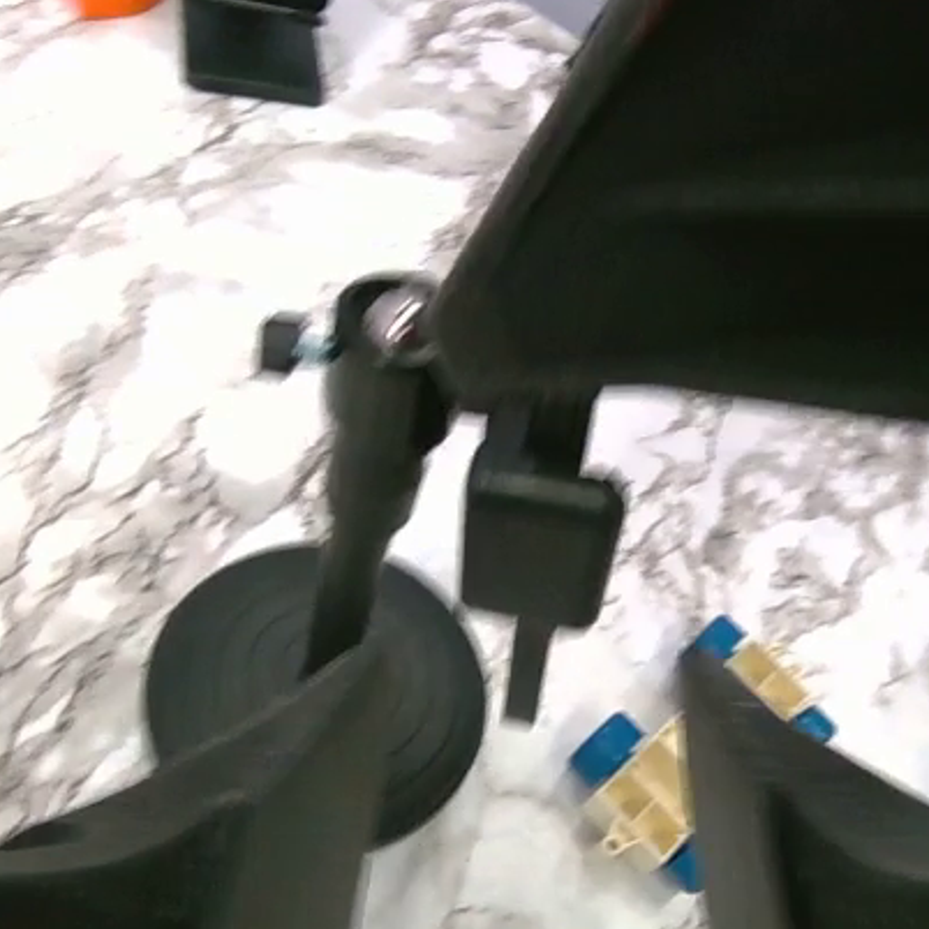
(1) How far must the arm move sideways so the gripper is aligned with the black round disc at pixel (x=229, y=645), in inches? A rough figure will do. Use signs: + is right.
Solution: -4
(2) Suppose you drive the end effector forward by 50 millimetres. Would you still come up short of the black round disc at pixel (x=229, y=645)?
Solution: Yes.
